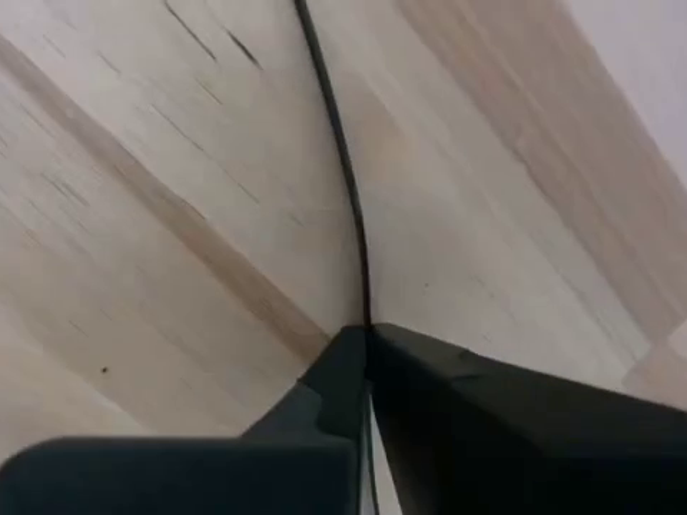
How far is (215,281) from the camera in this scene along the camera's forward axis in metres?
0.09

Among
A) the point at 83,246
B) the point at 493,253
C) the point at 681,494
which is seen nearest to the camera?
the point at 681,494

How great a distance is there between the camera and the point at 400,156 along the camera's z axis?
3.64 inches

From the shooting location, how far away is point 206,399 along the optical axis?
94 mm

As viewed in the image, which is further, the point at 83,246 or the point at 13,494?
the point at 83,246

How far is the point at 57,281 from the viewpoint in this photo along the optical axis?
82mm

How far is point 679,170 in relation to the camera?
11.4 cm

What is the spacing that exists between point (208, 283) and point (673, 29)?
0.12 m

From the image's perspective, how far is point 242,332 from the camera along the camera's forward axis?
0.306ft

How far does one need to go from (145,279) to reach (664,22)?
123mm

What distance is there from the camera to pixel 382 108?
0.09 meters

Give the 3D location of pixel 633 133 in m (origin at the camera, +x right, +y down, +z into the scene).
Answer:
(0.065, -0.028, 0.108)

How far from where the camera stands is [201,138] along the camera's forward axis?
8.3 cm

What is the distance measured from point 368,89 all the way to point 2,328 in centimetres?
8.1

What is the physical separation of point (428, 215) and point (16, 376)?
0.09 m

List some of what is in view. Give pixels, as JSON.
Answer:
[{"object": "thin black ziptie", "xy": [348, 170]}]

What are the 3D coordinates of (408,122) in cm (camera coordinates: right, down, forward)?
(1.3, -2.6, 9.1)

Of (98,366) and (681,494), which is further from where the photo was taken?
(98,366)
